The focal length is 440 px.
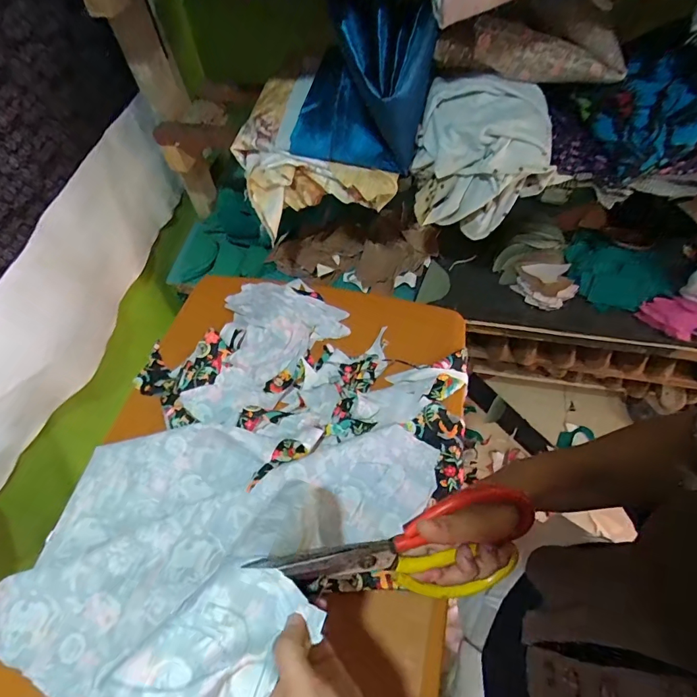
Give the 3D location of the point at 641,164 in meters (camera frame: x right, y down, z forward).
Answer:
(0.369, -0.232, 0.550)

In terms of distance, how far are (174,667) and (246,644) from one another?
0.145ft

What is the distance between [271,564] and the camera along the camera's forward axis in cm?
30.5

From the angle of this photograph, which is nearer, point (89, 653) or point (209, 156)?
point (89, 653)

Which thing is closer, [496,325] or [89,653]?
[89,653]

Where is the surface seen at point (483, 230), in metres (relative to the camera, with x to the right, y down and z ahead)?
(0.209, -0.182, 0.675)

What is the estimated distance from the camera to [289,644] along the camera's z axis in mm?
273

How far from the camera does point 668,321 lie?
75.0 cm

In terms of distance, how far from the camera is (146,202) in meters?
0.89

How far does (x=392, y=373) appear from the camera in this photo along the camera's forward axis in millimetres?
651

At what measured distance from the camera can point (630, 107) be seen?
567 mm

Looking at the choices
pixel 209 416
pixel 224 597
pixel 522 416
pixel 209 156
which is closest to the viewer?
pixel 224 597

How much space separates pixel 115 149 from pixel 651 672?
954 millimetres

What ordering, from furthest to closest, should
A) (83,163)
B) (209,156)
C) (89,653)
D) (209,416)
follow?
(209,156) > (83,163) > (209,416) > (89,653)

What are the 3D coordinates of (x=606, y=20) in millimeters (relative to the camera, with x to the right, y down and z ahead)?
(321, -408, 544)

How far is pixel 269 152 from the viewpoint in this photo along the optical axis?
0.64 meters

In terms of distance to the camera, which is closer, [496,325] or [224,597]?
[224,597]

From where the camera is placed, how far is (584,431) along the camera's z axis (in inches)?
49.97

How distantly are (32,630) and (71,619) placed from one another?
43 mm

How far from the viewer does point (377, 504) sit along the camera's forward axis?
1.768 feet

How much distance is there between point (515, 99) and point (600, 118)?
0.384ft

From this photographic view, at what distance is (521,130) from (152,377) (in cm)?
62.6

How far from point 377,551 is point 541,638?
136mm
